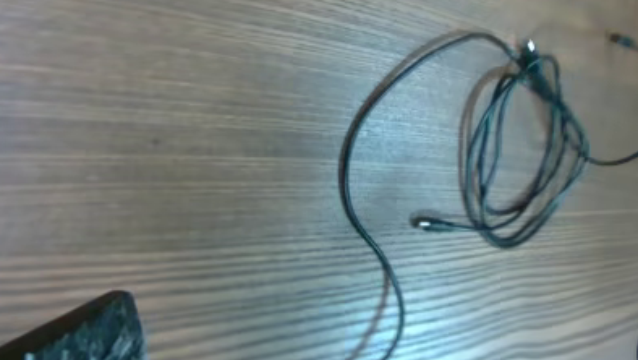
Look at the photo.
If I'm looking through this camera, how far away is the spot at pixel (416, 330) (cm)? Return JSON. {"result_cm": 36.3}
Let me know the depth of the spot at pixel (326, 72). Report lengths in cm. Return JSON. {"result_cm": 27.9}
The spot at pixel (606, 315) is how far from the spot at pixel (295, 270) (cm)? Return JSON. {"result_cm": 36.9}
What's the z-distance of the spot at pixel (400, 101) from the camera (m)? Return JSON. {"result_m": 0.308}
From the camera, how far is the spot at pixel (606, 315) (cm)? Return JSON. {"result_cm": 49.9}
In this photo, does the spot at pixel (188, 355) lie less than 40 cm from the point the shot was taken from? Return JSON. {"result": true}
